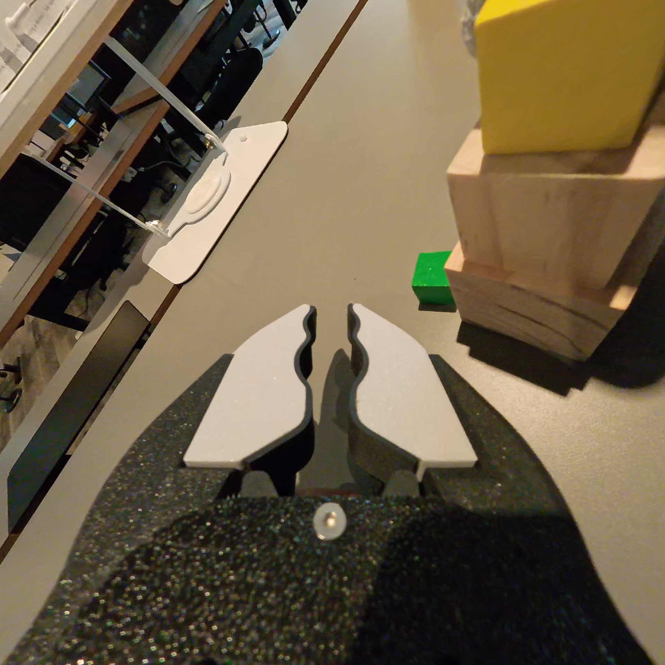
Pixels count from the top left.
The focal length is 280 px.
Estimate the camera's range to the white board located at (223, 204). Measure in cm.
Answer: Around 32.1 centimetres.
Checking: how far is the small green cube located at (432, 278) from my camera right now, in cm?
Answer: Around 13.7 centimetres.
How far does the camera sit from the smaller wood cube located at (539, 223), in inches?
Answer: Around 2.7 inches.
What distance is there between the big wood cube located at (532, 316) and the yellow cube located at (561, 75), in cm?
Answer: Around 7.5 centimetres.
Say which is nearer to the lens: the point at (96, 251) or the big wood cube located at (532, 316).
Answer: The big wood cube located at (532, 316).
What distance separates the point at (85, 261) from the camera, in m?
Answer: Around 1.486 metres.
